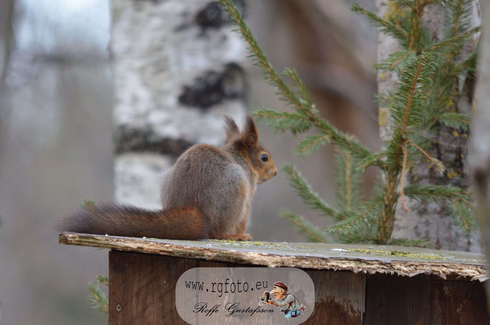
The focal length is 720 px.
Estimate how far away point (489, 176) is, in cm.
43.6
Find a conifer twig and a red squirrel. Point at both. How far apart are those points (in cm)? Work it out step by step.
Conifer twig: pixel (403, 178), depth ≈ 84.2 cm
Red squirrel: pixel (192, 193), depth ≈ 91.2 cm
Gap in the image plane ≈ 25.3 cm
Depth gap = 91.2 - 84.2 = 7.0 cm
Distance = sqrt(gap in the image plane^2 + depth gap^2) = sqrt(25.3^2 + 7.0^2) = 26.3 cm
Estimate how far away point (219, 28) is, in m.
1.192
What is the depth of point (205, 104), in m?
1.175
